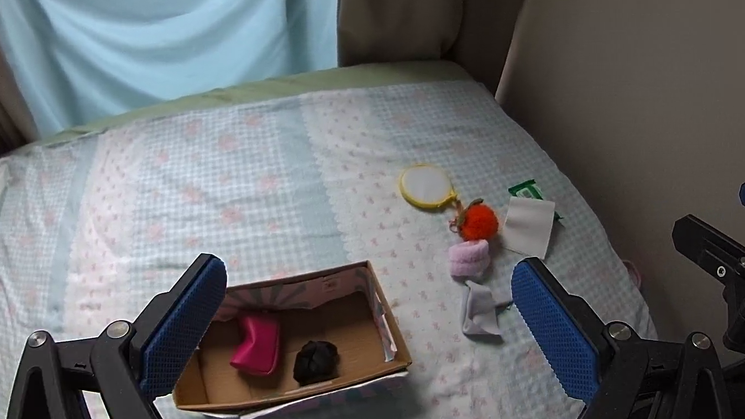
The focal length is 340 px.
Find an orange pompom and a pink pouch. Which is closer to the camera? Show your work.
Orange pompom: pixel (478, 223), depth ~ 57.5 cm
Pink pouch: pixel (257, 346), depth ~ 41.1 cm
Compare the depths: 41.1 < 57.5
Closer to the camera: pink pouch
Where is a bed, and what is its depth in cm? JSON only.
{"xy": [205, 177], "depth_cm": 67.4}
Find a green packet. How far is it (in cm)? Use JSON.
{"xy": [525, 189], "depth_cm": 66.5}
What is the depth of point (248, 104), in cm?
83.7
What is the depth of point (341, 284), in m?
0.495
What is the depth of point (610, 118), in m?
0.709
